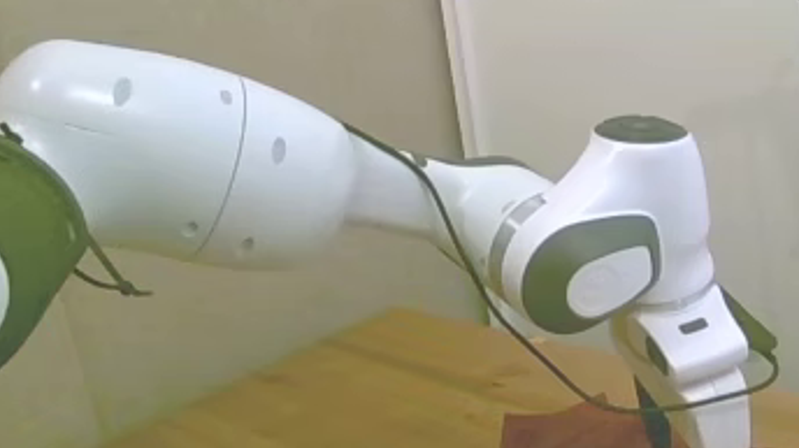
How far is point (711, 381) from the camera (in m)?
0.666
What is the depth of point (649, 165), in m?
0.631
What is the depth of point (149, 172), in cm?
44.3
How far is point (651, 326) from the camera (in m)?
0.680
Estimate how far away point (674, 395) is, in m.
0.712
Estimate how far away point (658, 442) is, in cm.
84.0
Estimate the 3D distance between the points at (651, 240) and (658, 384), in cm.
17.0
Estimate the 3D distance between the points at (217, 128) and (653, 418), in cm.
51.3
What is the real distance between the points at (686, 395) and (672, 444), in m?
0.204
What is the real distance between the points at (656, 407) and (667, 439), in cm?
4.2
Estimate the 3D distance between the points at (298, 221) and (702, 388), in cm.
32.9
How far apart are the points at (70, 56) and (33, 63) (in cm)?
1.6
